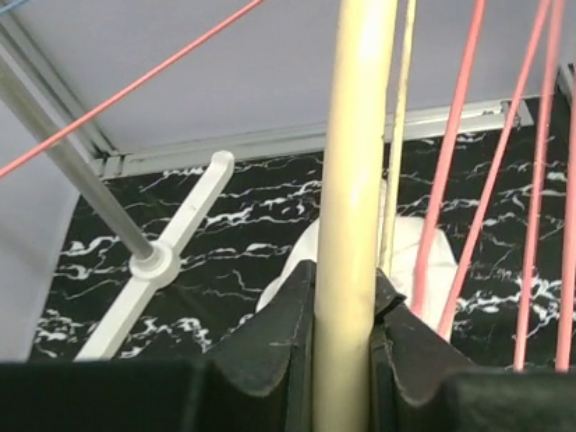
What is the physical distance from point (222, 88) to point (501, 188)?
434 mm

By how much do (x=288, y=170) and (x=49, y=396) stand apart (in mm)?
745

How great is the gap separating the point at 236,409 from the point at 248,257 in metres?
0.67

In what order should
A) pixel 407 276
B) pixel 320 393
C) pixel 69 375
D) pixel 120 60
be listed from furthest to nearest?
1. pixel 120 60
2. pixel 407 276
3. pixel 320 393
4. pixel 69 375

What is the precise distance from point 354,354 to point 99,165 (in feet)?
2.87

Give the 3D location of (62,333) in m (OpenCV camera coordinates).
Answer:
(-0.279, 0.147, 0.715)

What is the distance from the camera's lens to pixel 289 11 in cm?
71.9

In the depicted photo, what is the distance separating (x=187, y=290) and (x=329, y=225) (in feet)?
2.04

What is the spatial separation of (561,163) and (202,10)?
1.677ft

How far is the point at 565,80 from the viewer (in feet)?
2.47

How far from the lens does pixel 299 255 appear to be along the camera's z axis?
0.65m

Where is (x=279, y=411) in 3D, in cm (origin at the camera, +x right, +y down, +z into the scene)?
(-0.1, 2.5, 7.0)

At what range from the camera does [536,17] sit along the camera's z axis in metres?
0.69

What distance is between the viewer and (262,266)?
69.7cm

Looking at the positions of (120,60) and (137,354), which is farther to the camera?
(120,60)

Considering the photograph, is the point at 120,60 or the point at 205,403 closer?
the point at 205,403

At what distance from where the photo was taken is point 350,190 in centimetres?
10.1

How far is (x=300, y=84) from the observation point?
2.690 ft

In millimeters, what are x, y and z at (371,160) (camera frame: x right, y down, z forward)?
(16, -11, 103)

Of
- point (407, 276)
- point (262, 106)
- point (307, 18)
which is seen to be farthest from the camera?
point (262, 106)

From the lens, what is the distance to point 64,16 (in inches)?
29.00

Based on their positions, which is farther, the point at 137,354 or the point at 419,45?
the point at 419,45

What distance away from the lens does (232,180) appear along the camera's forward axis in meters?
0.79
